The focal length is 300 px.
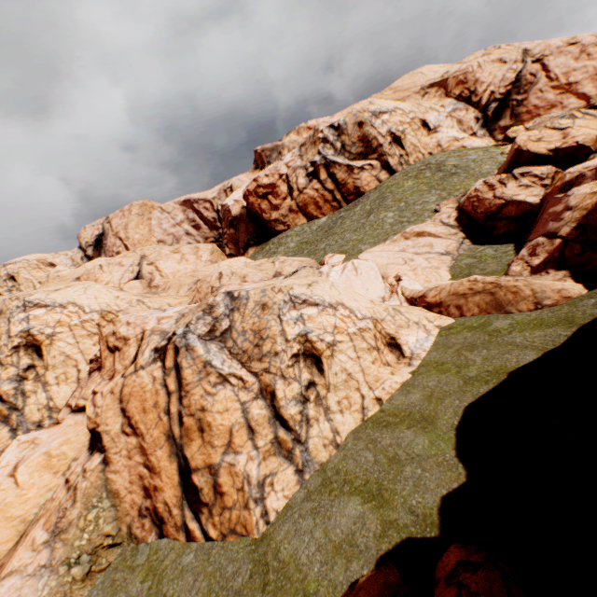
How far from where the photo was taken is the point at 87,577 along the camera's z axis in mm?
11609

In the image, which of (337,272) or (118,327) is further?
(337,272)

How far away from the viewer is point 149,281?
4512cm

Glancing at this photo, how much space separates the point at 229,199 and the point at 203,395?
57467 millimetres

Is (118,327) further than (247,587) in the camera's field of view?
Yes

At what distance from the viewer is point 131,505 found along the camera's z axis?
12.6 metres

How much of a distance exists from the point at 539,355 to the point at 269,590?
37.5ft

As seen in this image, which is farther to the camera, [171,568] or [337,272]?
[337,272]

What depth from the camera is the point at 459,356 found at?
1291 cm

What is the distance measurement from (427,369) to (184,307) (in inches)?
511

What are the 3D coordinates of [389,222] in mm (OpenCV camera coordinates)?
(9950, -8317, 32656)

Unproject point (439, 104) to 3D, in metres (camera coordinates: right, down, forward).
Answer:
(26.47, -36.25, 55.91)

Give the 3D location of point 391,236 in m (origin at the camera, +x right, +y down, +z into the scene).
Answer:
(9.02, -6.03, 29.02)

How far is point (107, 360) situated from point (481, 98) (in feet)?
228

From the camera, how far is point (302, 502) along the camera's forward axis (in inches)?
403

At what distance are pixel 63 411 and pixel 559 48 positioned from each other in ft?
279

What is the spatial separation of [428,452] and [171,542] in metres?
10.4

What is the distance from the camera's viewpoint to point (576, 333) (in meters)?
10.6

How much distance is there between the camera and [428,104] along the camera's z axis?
182 feet

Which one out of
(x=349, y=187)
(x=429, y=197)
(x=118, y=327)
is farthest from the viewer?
(x=349, y=187)

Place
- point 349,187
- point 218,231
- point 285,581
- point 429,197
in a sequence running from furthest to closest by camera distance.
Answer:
1. point 218,231
2. point 349,187
3. point 429,197
4. point 285,581

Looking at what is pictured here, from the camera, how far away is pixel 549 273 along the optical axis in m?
14.7

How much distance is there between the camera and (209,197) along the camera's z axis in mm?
73500
